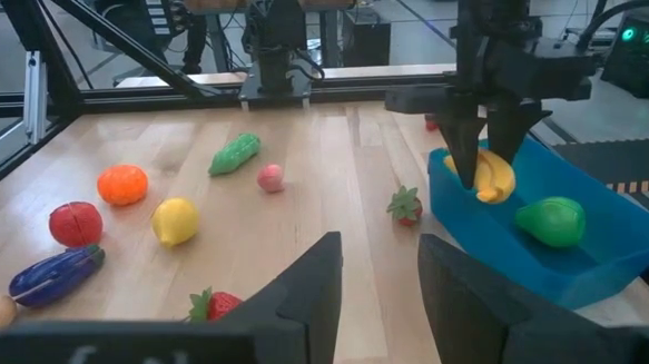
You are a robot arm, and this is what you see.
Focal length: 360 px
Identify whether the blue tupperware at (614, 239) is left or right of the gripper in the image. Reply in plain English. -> Right, that's it.
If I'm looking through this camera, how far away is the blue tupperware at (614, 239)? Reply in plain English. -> About 12.7in.
